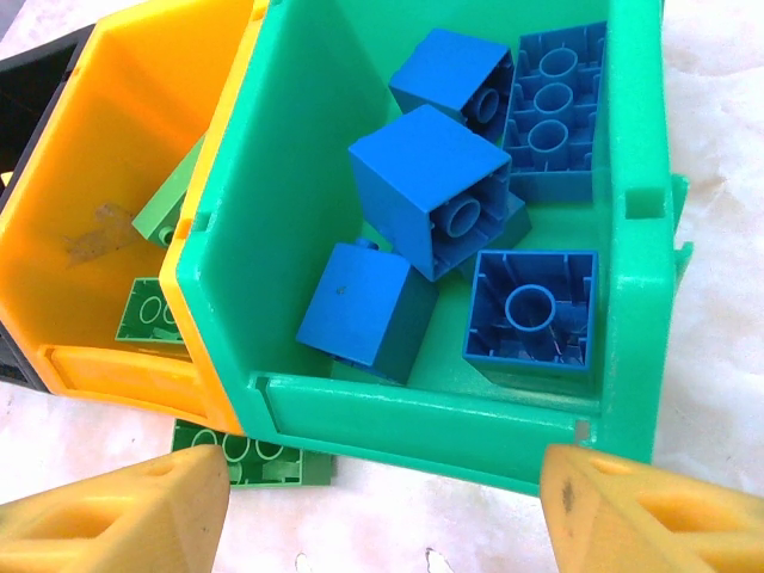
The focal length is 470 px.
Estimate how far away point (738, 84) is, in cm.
16.2
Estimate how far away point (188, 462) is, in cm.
8.1
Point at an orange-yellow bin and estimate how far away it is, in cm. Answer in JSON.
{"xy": [158, 65], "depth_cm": 23.6}
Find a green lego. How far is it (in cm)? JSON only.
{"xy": [158, 217], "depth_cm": 22.4}
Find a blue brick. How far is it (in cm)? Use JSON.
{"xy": [431, 179], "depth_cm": 13.0}
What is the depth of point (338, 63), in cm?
18.3
